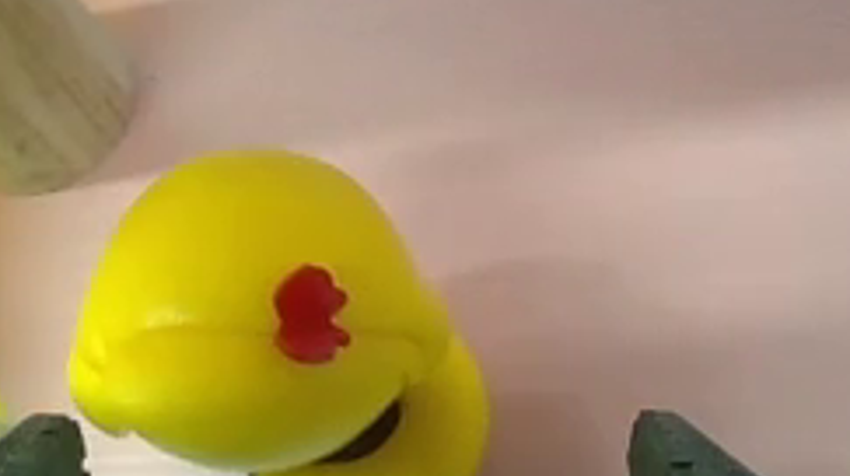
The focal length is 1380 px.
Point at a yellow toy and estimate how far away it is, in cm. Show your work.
Position in the image: (264, 334)
Endpoints: (242, 470), (363, 195)
Size in the image = √((363 − 242)² + (470 − 195)²) = 300 px
Actual size ≈ 3.1 cm
Depth = focal length × actual size / size in the image = 1380 × 3.1 / 300 = 14.3 cm
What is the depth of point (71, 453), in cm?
14.2
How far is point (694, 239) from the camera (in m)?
0.179
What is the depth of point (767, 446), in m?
0.166
